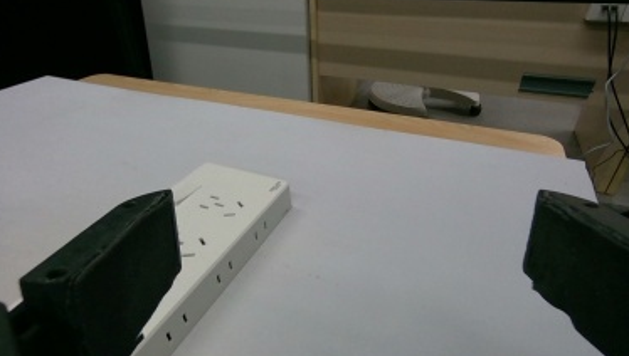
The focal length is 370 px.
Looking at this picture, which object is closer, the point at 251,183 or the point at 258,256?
the point at 258,256

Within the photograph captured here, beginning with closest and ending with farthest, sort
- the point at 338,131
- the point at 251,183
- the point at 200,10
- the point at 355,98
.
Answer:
1. the point at 251,183
2. the point at 338,131
3. the point at 200,10
4. the point at 355,98

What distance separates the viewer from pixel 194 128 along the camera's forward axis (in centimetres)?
44.5

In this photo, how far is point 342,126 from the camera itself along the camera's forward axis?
44.0cm

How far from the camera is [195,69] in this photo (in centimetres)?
175.3

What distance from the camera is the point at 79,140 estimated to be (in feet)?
1.398

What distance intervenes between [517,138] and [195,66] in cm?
160.6

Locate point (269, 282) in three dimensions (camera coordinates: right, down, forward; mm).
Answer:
(-29, 69, 240)

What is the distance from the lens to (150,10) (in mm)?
1676

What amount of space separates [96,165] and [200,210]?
181 mm

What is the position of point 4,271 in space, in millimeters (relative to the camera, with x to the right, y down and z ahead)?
(-215, 65, 254)

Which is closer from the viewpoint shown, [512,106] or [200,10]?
[200,10]

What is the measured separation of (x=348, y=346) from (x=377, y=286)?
0.047m

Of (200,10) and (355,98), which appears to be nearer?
(200,10)

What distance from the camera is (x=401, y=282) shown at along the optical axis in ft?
0.777

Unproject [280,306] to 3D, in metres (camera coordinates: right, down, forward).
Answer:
(-0.021, 0.079, 0.225)

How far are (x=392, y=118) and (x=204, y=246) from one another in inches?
13.59

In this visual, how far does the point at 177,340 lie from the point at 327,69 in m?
1.465

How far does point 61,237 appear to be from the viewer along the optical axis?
28.1cm

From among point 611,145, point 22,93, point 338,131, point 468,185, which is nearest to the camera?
point 468,185

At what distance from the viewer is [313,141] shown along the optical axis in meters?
0.408

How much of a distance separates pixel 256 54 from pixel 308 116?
3.961ft

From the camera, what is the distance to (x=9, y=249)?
0.893ft
